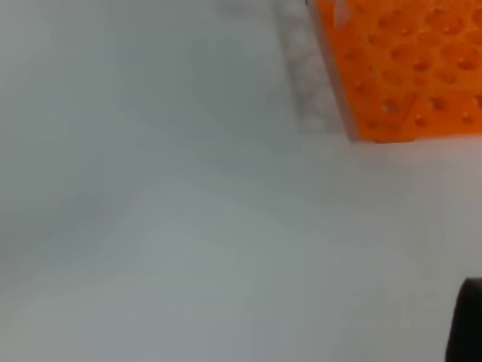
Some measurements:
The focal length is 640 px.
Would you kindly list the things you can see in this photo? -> An orange object with round holes or dimples, a pale grey surface, and part of something black at the lower right edge.
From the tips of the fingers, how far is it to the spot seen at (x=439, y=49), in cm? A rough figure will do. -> 42cm
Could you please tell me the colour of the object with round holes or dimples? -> Orange
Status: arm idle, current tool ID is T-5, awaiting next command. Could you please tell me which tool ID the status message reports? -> The reported tool ID is T-5.
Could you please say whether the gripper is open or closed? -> Can't tell from this view
